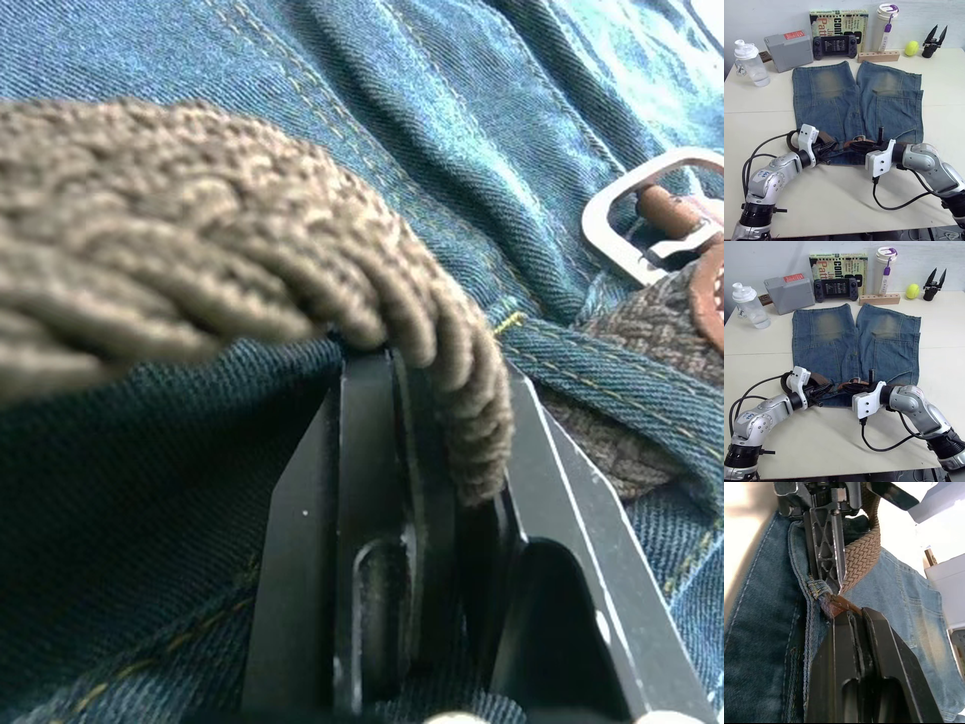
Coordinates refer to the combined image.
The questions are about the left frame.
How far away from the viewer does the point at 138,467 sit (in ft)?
0.250

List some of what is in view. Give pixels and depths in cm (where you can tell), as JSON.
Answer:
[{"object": "buckle", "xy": [676, 203], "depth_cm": 12.9}, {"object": "braided belt", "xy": [165, 272]}]

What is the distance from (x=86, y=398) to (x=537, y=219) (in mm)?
92

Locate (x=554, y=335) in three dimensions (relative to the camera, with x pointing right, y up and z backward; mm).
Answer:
(31, 4, -96)

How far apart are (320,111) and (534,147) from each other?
2.10 inches

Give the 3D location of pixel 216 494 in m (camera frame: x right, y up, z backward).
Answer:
(-0.020, -0.018, -0.083)

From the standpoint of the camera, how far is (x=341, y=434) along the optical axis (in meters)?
0.069

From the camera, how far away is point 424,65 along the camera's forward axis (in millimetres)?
135

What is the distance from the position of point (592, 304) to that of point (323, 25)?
0.269 feet

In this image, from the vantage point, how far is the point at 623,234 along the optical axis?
13.7 centimetres

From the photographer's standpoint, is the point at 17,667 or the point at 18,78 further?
the point at 18,78

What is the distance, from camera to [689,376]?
0.306 ft

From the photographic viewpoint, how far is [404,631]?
0.060 meters

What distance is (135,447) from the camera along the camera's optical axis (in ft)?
0.249

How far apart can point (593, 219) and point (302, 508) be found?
0.102 m

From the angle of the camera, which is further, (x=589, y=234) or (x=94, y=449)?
(x=589, y=234)

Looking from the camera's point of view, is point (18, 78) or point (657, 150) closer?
point (18, 78)

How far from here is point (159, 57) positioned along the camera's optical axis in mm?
108
